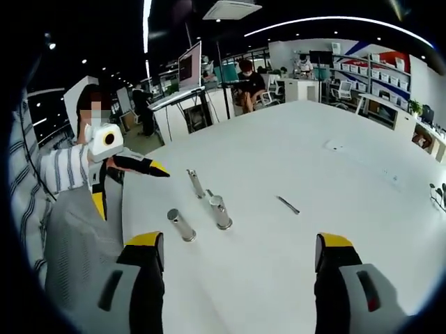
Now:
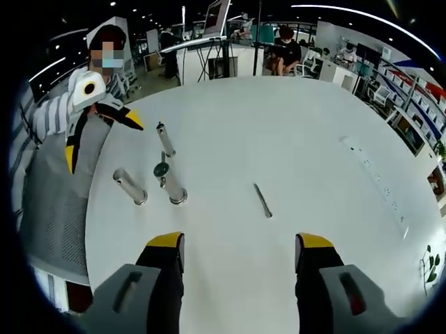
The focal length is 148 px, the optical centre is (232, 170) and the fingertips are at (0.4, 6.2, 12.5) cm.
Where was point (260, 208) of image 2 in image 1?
[289, 210]
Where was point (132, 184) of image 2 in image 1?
[184, 221]
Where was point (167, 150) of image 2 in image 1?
[199, 192]
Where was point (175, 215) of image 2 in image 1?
[227, 238]
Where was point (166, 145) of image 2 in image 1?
[197, 187]
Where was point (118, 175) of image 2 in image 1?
[173, 214]
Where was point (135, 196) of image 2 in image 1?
[186, 233]
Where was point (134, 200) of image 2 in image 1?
[184, 237]
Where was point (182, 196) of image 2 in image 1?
[229, 222]
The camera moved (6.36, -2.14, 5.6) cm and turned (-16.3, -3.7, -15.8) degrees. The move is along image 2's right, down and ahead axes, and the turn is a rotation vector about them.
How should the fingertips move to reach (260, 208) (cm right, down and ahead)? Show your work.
Same point in image 1: (289, 210)
Lens distortion: too large to triangulate
Depth ≈ 18.6 cm
Right of the camera ≈ 3.7 cm
Down from the camera ≈ 5.0 cm
Offset = (right, down, depth) − fingertips = (3.7, 5.0, 18.6) − (0.4, 6.2, 12.5) = (3.3, -1.2, 6.1) cm
If I closed now, would that point be between the fingertips? no
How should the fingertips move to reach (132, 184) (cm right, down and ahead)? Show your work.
Same point in image 1: (184, 221)
Lens distortion: too large to triangulate
Depth ≈ 16.3 cm
Right of the camera ≈ -13.2 cm
Down from the camera ≈ 1.8 cm
Offset = (right, down, depth) − fingertips = (-13.2, 1.8, 16.3) − (0.4, 6.2, 12.5) = (-13.6, -4.4, 3.8) cm
If I closed now, would that point be between the fingertips? no
